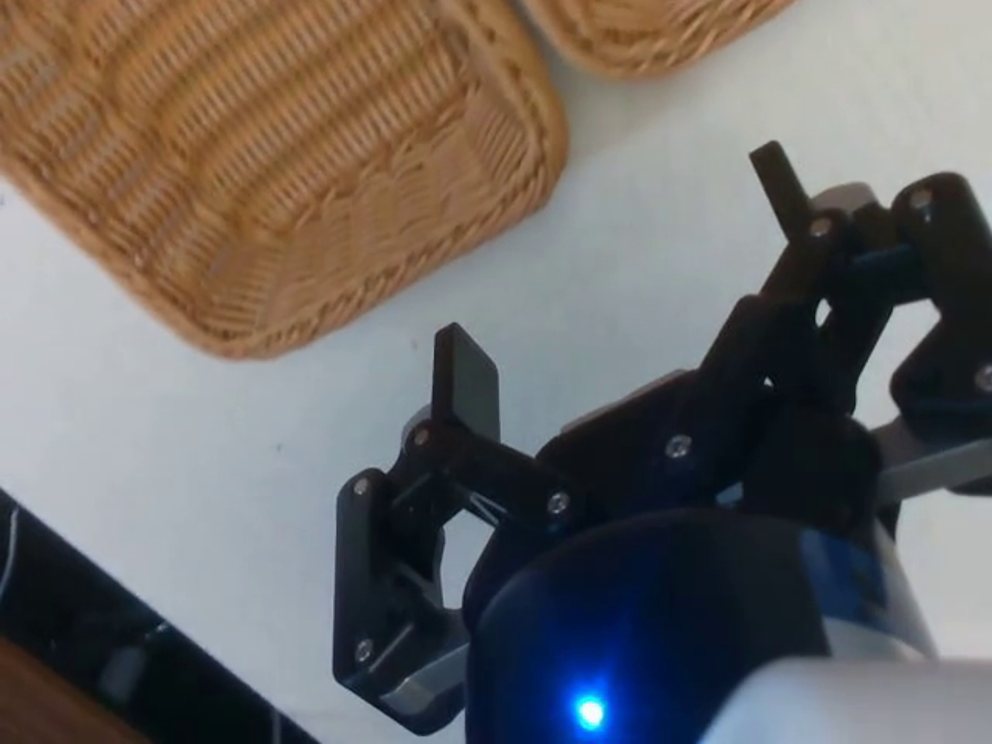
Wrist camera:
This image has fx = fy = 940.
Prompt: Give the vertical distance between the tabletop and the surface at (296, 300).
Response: approximately 5.0 cm

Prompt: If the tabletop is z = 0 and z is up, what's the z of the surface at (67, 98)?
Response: approximately 2.2 cm

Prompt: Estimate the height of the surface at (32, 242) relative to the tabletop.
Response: approximately 0.0 cm

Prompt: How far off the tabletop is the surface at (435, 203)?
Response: approximately 4.2 cm

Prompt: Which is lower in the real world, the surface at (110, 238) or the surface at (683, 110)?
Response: the surface at (683, 110)

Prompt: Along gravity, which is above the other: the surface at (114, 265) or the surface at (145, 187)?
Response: the surface at (114, 265)

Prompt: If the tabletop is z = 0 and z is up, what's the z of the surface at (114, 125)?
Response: approximately 1.5 cm

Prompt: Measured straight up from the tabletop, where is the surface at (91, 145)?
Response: approximately 2.9 cm

